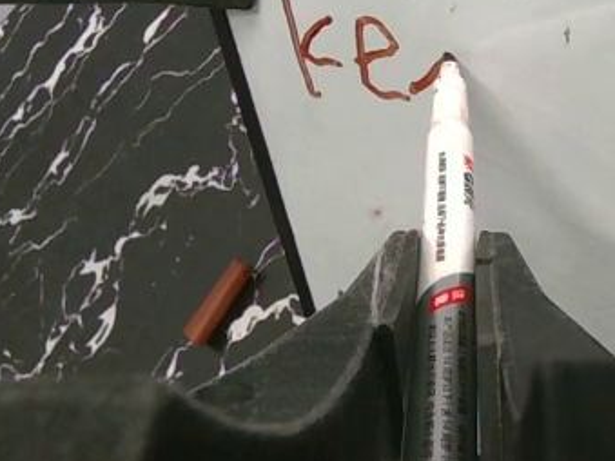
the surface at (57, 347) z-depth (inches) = 18
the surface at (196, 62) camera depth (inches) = 19
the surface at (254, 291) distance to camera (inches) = 16
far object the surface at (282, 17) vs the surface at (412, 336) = surface at (282, 17)
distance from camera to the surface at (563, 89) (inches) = 7
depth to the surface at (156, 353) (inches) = 16
